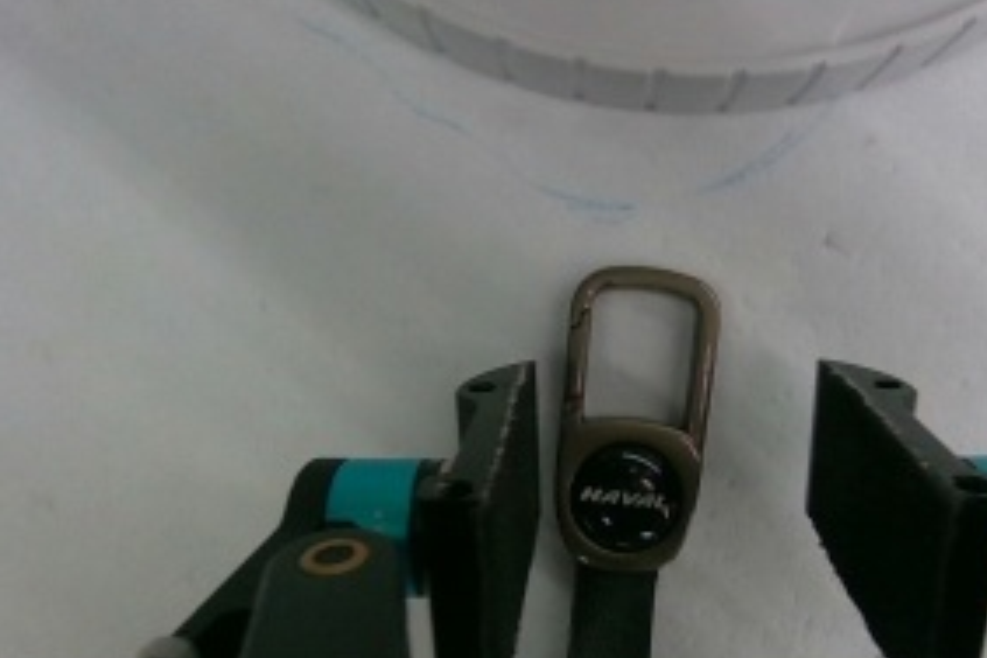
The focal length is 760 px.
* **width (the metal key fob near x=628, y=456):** 0.02 m.
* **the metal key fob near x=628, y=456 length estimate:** 0.04 m.
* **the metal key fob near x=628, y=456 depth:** 0.11 m.
